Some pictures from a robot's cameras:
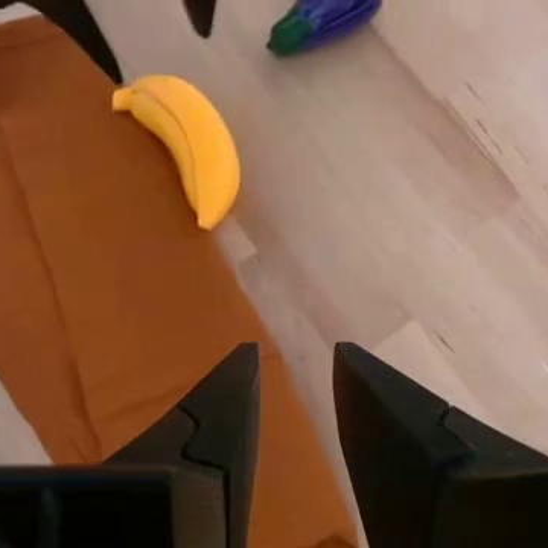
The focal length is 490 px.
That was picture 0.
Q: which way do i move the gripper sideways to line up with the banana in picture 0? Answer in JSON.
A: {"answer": "left"}
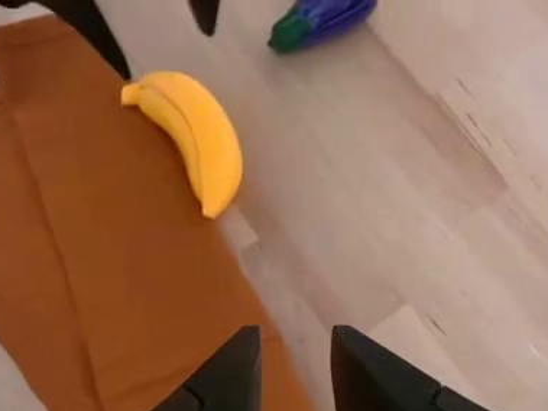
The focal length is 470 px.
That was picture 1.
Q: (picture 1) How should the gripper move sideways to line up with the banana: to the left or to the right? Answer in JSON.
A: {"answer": "left"}
